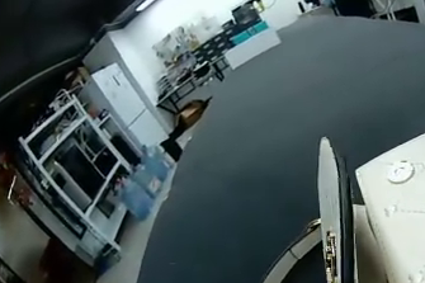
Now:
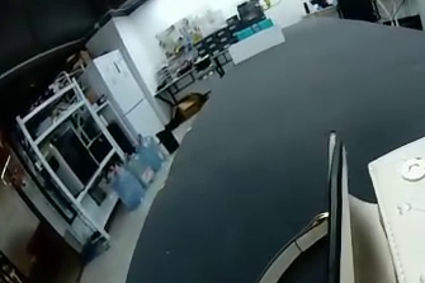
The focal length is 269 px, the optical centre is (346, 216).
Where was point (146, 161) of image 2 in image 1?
[152, 171]
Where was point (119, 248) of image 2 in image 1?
[130, 258]
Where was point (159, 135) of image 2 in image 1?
[163, 144]
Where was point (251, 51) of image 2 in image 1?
[248, 55]
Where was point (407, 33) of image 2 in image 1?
[403, 26]
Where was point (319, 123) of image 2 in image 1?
[317, 124]
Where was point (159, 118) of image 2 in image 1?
[162, 127]
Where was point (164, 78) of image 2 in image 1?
[164, 87]
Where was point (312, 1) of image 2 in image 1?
[306, 0]
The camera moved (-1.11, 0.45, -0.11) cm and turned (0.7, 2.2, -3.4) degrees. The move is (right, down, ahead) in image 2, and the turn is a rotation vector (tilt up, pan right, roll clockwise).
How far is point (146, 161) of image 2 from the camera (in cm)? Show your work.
Match in image 1: (152, 171)
Lens distortion: too large to triangulate
Depth by eye ≈ 267.9 cm
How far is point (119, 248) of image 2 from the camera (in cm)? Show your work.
Match in image 1: (130, 258)
Lens distortion: too large to triangulate
Depth by eye ≈ 203.7 cm
